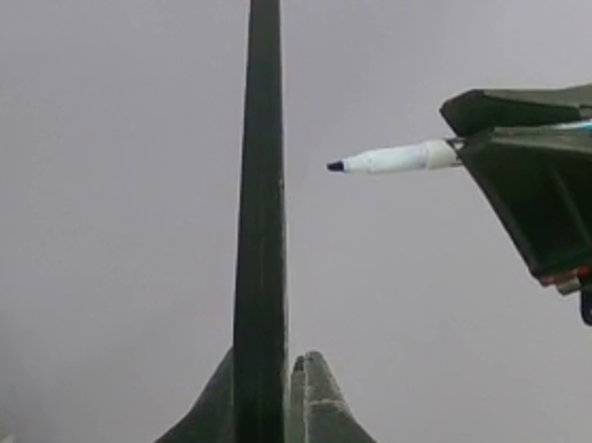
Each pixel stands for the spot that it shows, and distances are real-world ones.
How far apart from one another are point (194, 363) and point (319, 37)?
0.306 meters

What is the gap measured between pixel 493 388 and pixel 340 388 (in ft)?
0.460

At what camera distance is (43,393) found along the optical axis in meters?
0.743

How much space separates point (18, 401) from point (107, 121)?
263 mm

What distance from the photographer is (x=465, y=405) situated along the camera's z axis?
0.753 meters

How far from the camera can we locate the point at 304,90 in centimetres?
71.3

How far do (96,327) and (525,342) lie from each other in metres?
0.385

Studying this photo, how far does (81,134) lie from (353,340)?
0.297 metres

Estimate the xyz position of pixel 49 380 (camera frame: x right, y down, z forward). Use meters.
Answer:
(-0.220, 0.143, 0.742)

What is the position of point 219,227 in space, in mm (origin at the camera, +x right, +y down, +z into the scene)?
(-67, 6, 731)

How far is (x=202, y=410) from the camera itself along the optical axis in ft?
0.363

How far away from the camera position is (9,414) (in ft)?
2.438

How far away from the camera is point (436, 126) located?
2.350 ft

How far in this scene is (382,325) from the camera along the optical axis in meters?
0.741

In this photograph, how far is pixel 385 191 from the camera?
0.725 meters

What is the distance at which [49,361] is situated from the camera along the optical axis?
740 mm

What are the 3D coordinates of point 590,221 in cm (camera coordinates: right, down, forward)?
(10.9, 0.0, 30.4)
